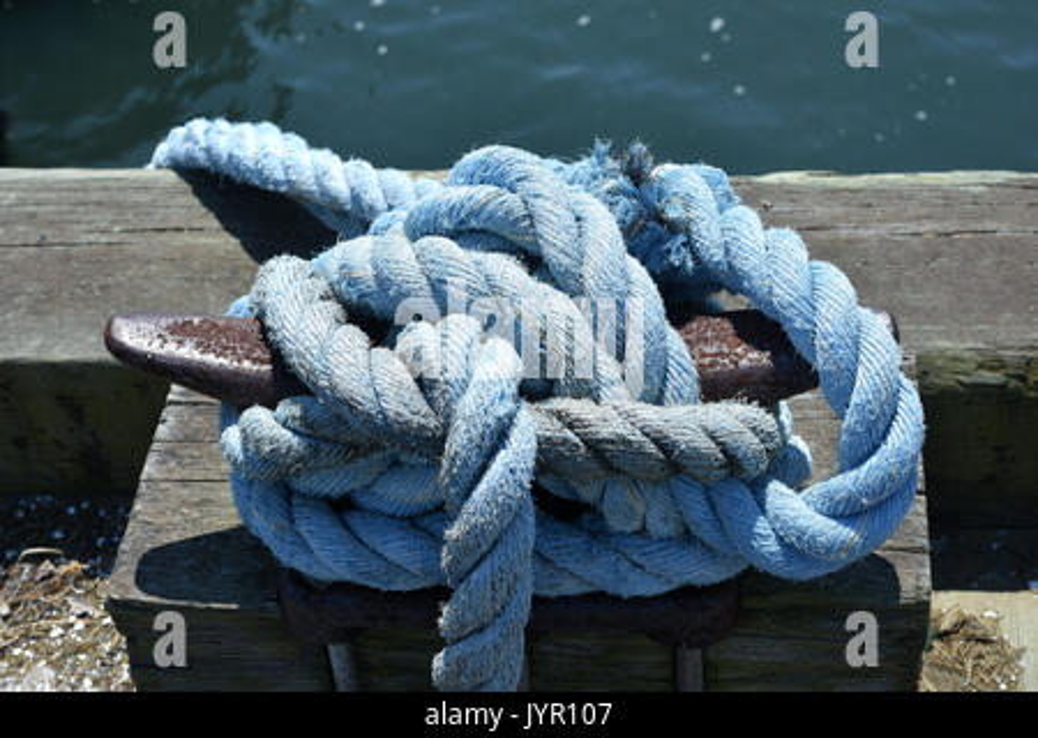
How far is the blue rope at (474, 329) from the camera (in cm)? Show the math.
Edge pixels: (221, 425), (926, 425)
Physical span ≈ 25.9 cm
Apparent span = 926 - 221 = 705 px
Focal length ≈ 2130 px
Depth = focal length · physical span / apparent span = 2130 · 25.9 / 705 = 78.3 cm
